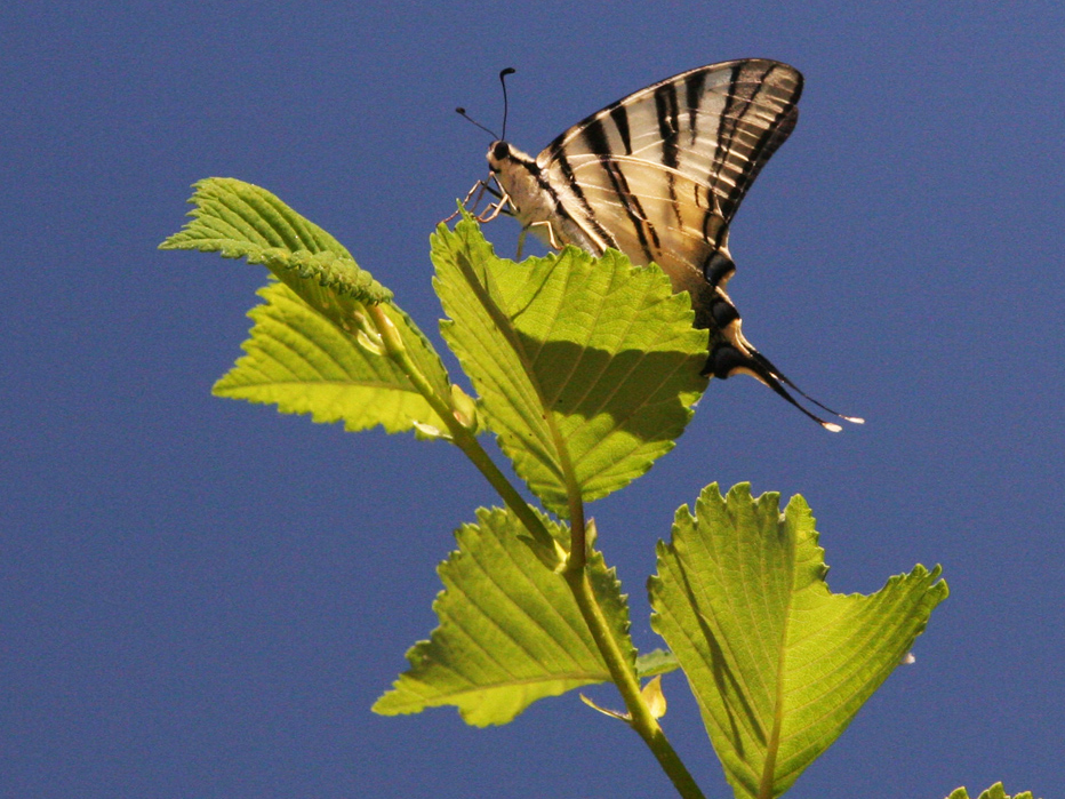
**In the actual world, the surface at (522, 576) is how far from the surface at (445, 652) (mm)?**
Roughly 16 millimetres.

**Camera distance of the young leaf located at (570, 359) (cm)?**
20.6 centimetres.

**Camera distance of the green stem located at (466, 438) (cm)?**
It's 21.3 centimetres away.

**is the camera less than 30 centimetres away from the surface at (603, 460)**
Yes.

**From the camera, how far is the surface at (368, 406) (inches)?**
9.2 inches, roughly.

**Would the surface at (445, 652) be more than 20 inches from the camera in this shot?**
No.

